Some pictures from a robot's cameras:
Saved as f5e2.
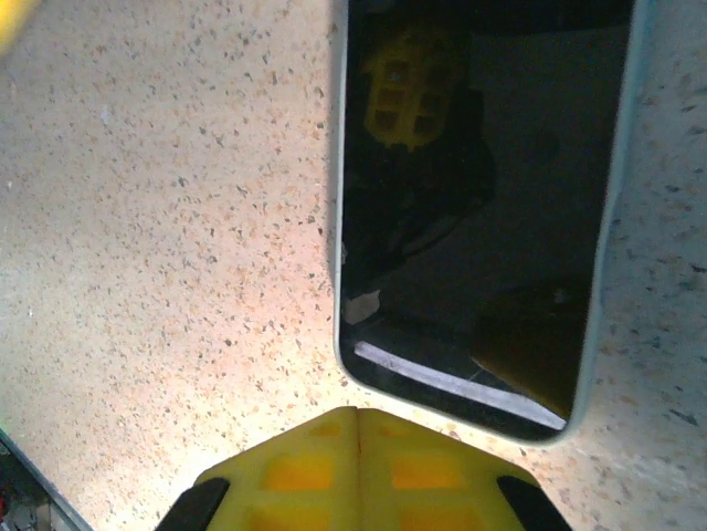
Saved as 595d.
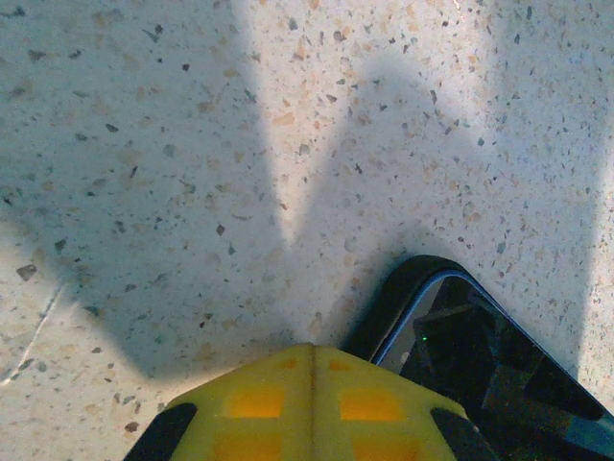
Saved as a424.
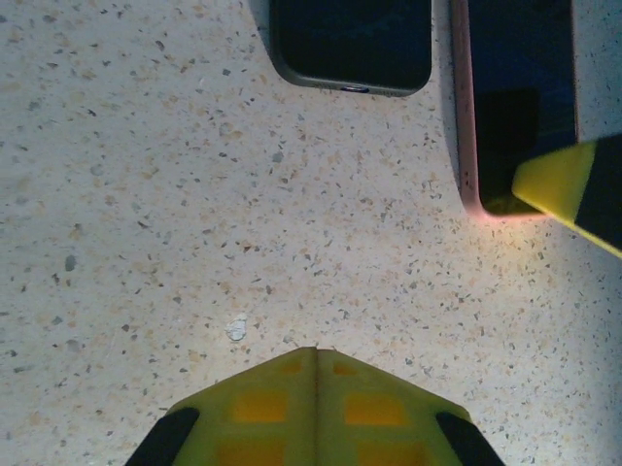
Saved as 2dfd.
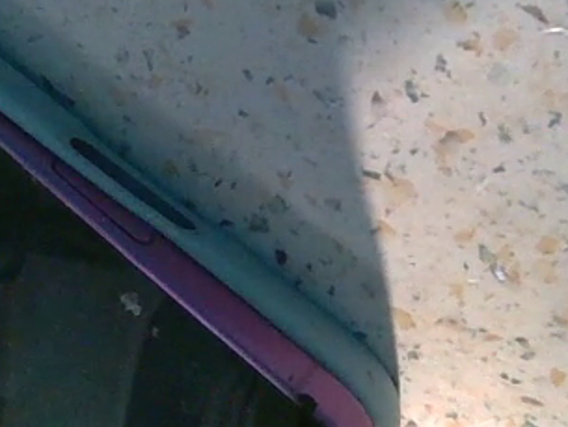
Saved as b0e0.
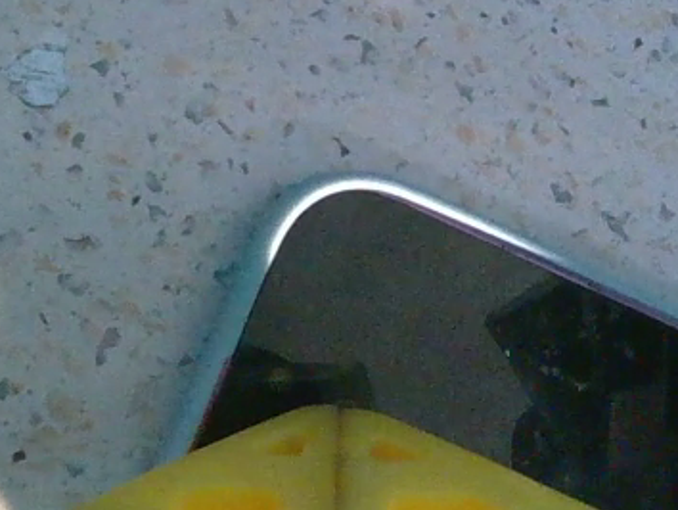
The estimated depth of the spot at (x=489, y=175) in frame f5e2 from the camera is eleven centimetres.
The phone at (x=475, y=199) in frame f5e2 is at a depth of eleven centimetres.
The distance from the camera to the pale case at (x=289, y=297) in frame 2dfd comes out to ten centimetres.
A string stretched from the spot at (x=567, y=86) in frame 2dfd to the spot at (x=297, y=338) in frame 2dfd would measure five centimetres.
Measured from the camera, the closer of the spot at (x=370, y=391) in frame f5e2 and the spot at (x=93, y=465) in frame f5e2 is the spot at (x=370, y=391) in frame f5e2.
